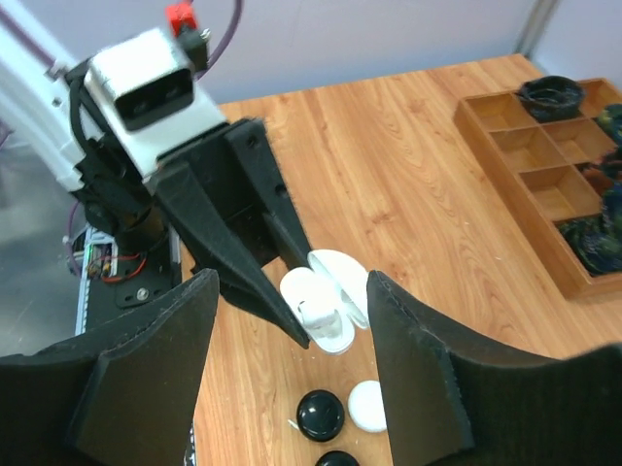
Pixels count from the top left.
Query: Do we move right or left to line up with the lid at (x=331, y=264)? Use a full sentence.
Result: Horizontally, the lid at (x=331, y=264) is offset from the gripper to the right.
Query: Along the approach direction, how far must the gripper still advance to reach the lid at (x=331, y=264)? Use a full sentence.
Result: Along the gripper's pointing direction, the lid at (x=331, y=264) lies ahead of the fingertips by 2.7 cm.
